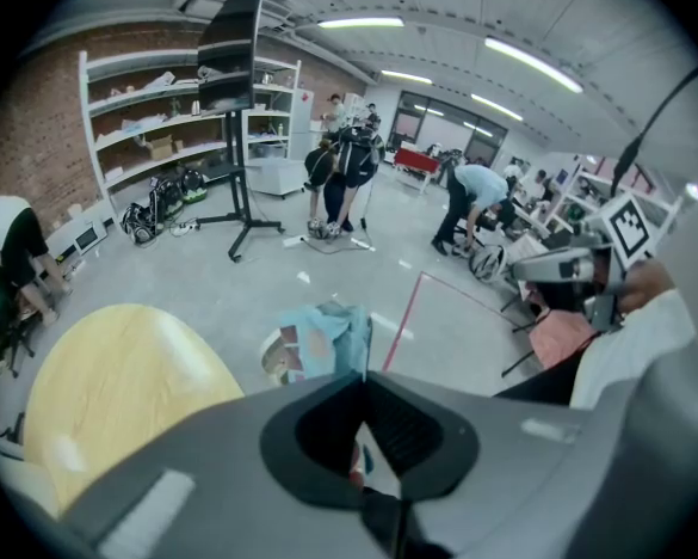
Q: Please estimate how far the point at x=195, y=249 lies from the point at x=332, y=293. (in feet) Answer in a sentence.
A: The Euclidean distance from the point at x=195, y=249 to the point at x=332, y=293 measures 4.1 ft.
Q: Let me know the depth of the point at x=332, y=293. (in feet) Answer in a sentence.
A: The camera is separated from the point at x=332, y=293 by 4.1 ft.
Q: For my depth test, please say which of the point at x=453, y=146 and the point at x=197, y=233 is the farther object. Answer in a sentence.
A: Comparing the point at x=197, y=233 and the point at x=453, y=146, the more distant object is the point at x=453, y=146.
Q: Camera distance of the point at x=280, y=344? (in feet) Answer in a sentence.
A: The distance from the camera to the point at x=280, y=344 is 1.2 ft.
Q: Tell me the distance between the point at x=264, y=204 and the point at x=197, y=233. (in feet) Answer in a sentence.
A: The distance of the point at x=264, y=204 from the point at x=197, y=233 is about 2.7 ft.
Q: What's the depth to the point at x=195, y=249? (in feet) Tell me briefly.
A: The depth of the point at x=195, y=249 is 4.2 ft.
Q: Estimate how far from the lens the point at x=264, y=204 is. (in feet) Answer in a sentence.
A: The estimated depth of the point at x=264, y=204 from the camera is 6.4 ft.
